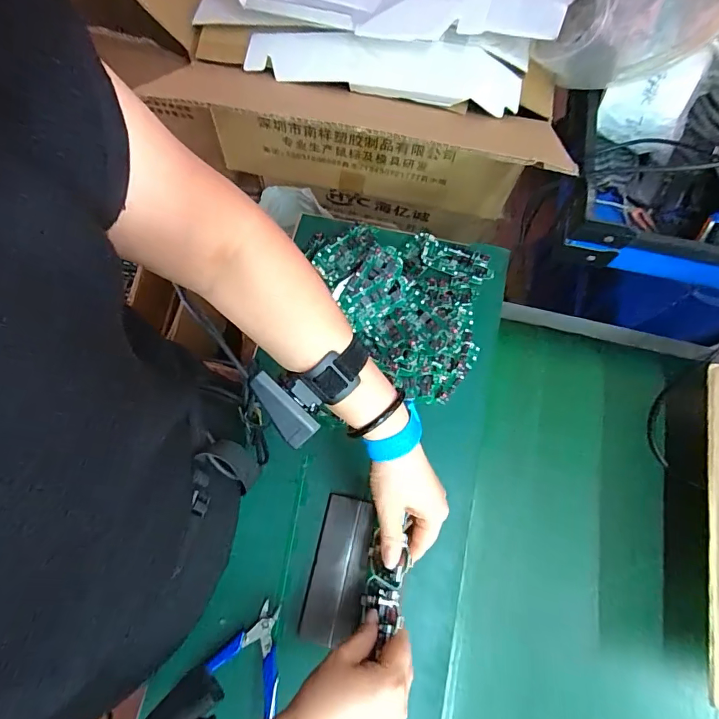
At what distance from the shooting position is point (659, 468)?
0.531 metres

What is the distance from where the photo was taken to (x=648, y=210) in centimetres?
60.1

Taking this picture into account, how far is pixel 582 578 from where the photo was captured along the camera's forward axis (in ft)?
1.620

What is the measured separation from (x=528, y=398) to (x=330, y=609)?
1.132 feet

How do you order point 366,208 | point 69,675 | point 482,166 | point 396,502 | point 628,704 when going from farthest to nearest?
point 366,208 > point 482,166 > point 628,704 > point 396,502 > point 69,675

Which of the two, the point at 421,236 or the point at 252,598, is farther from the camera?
the point at 421,236

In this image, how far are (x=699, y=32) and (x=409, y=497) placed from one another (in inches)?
24.50

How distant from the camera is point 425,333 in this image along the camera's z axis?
1.706ft

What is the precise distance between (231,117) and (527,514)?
0.693m

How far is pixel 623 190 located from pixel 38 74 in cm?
66.6

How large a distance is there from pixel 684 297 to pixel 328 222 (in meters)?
0.568

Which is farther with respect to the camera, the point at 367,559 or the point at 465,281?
the point at 465,281

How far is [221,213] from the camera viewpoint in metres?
0.272

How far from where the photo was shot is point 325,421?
1.694 ft

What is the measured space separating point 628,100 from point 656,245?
0.637ft

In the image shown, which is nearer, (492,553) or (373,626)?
(373,626)

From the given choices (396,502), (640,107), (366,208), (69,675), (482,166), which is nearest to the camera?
(69,675)

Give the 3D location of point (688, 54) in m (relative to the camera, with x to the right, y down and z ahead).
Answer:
(0.388, -0.359, 0.527)

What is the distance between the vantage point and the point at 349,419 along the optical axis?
356 millimetres

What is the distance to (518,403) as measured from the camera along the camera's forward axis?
562 mm

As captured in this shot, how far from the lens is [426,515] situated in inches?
14.76

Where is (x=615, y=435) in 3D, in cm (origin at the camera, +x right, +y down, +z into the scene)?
(32.0, 9.5, 55.3)

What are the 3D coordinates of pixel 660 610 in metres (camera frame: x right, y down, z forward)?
(0.327, 0.273, 0.482)
